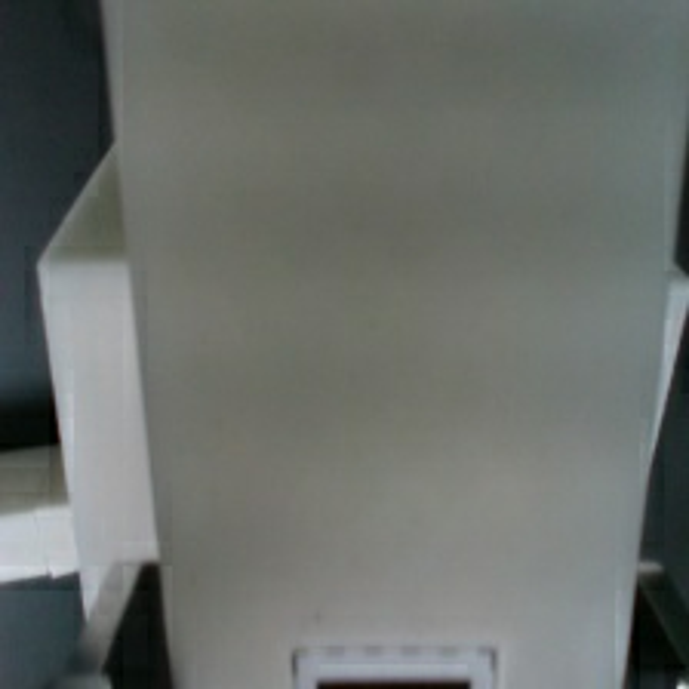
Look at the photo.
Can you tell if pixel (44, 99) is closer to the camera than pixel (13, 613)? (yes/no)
yes
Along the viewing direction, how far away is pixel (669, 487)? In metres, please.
0.291
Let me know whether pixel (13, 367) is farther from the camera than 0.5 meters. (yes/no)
no
